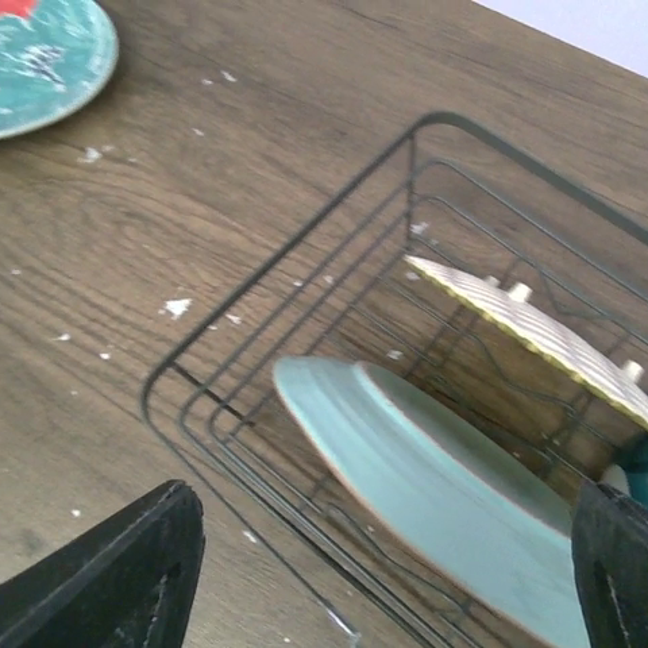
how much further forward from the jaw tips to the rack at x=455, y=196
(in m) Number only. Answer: 0.37
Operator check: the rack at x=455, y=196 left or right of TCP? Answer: right
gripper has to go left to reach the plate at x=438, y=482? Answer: no
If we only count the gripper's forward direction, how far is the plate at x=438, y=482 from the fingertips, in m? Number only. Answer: 0.07
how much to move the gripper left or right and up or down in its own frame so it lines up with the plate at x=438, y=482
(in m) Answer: right 0.02 / down 0.05
